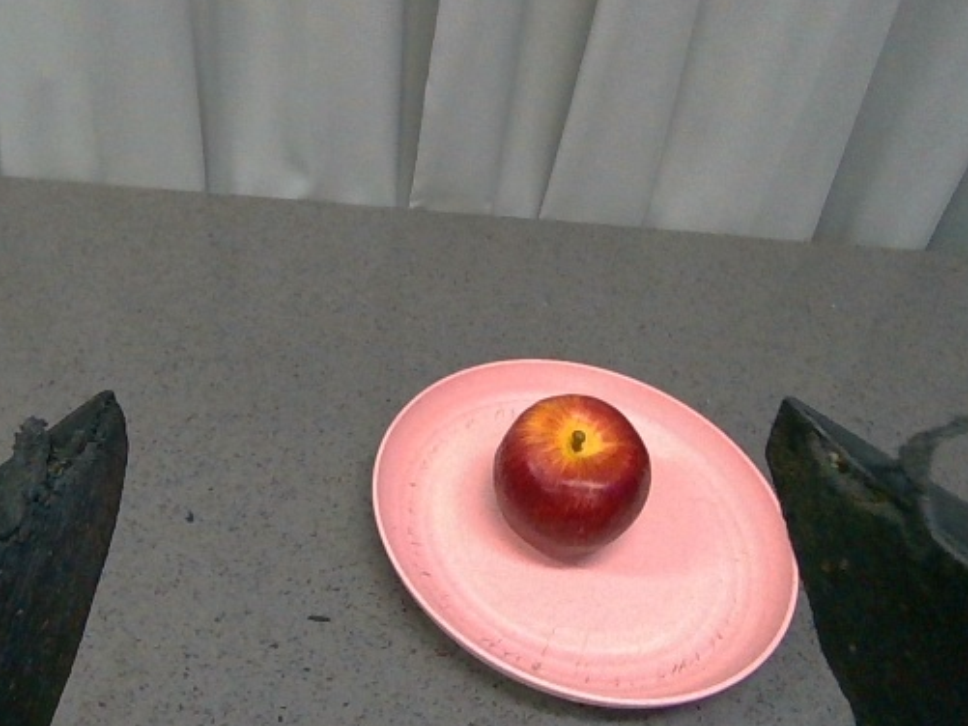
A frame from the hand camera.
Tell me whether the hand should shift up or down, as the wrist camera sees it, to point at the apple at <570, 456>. down
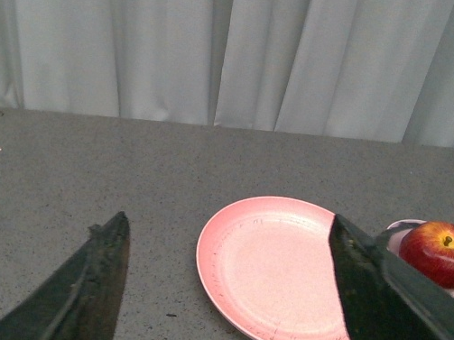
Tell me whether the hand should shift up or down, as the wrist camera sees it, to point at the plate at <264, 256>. down
